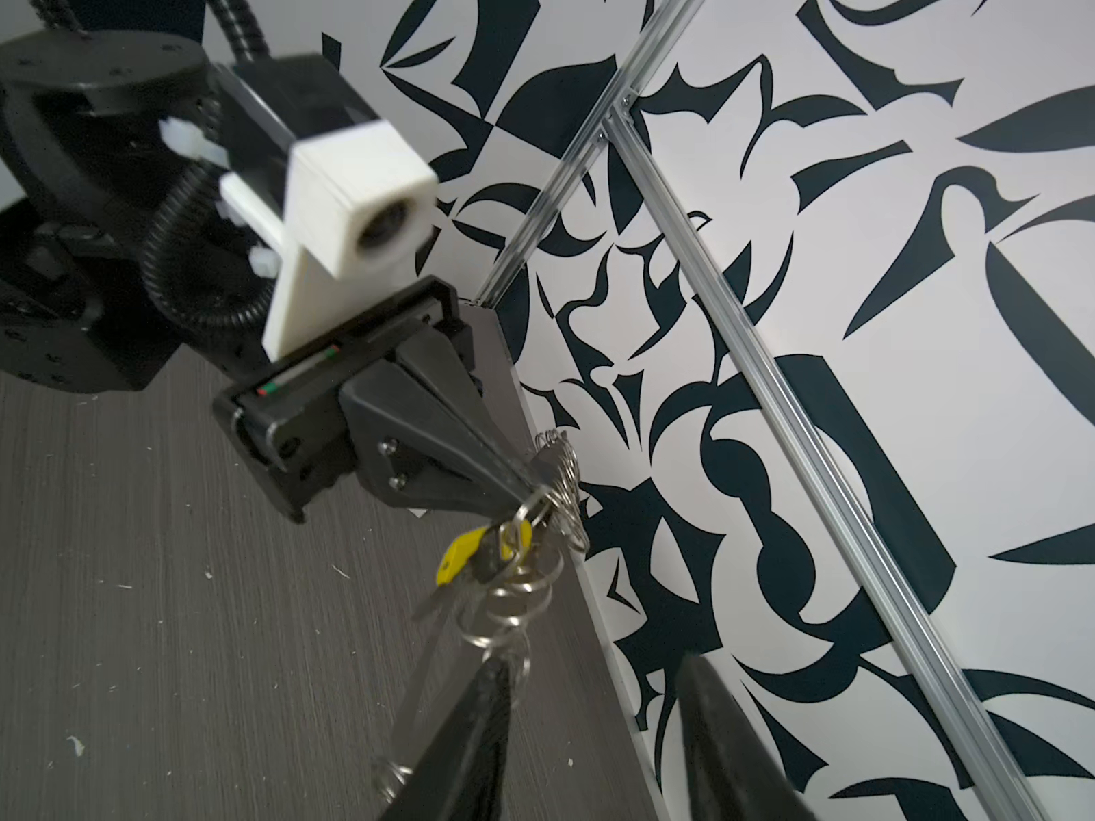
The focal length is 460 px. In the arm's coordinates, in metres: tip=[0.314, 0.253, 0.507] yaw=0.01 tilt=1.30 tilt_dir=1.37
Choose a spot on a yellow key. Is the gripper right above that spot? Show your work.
Yellow key: pixel (466, 542)
Spot straight below the gripper: below the image
Error right in the image ≈ -0.007 m
Error up in the image ≈ 0.056 m
Image right, in the arm's axes = (cos(yaw), sin(yaw)) = (cos(0.01), sin(0.01)) = (1.000, 0.010)
Image up, in the arm's axes = (-sin(yaw), cos(yaw)) = (-0.010, 1.000)
Move = error right * image right + error up * image up = -0.007 * (1.000, 0.010) + 0.056 * (-0.010, 1.000) = (-0.008, 0.056) m
Goal = tip + move = (0.314, 0.253) + (-0.008, 0.056) = (0.306, 0.309) m
Length of the move = sqrt((-0.008)^2 + 0.056^2) = 0.057 m
Lined up (within 0.02 m)? 0.057 >= 0.02, so no
